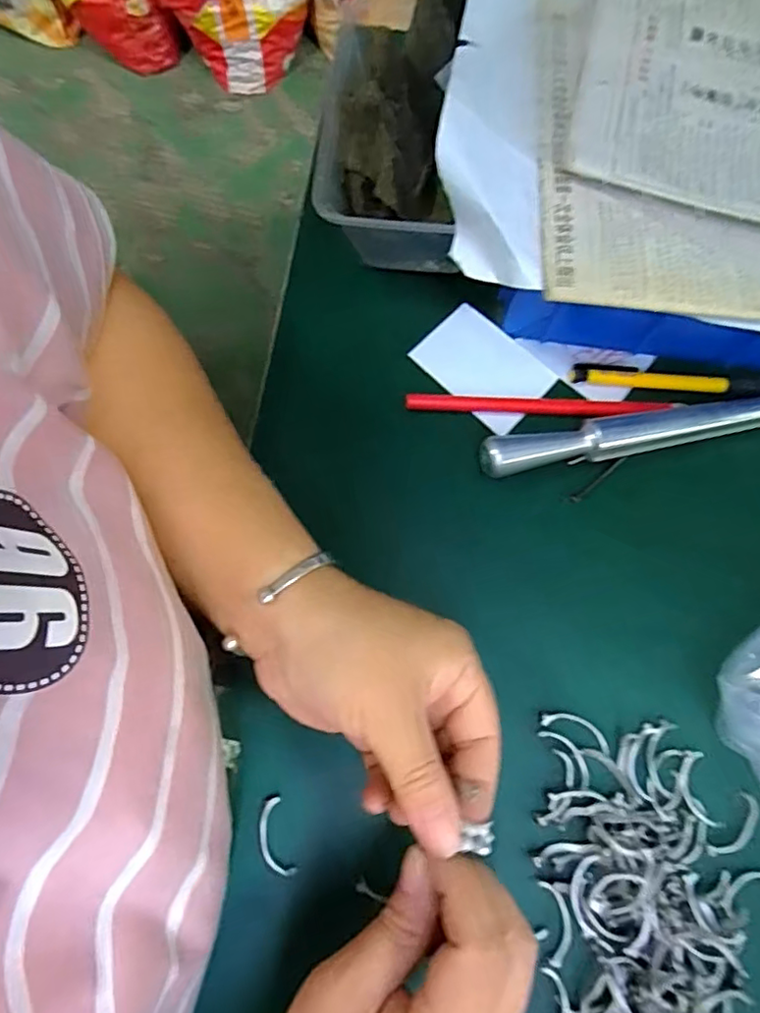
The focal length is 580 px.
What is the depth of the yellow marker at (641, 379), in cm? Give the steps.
Edges: (571, 374), (730, 387)
Physical span across the line of sight ≈ 9.4 cm
Span in the image = √((730 - 571)² + (387 - 374)²) = 160 px
Distance from the camera = focal length · physical span / span in the image = 580 · 9.4 / 160 = 34.1 cm
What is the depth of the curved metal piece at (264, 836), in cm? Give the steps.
Edges: (268, 796), (286, 878)
Physical span across the line of sight ≈ 4.0 cm
Span in the image = √((286 - 268)² + (878 - 796)²) = 84 px
Distance from the camera = focal length · physical span / span in the image = 580 · 4.0 / 84 = 27.6 cm
